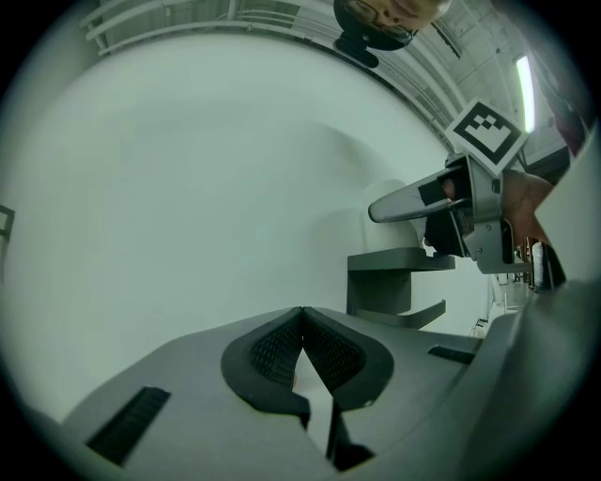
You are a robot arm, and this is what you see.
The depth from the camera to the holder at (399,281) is 9.2 in.
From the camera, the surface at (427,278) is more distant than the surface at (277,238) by 4.1 in.
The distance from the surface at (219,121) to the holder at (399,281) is 17.4 in.
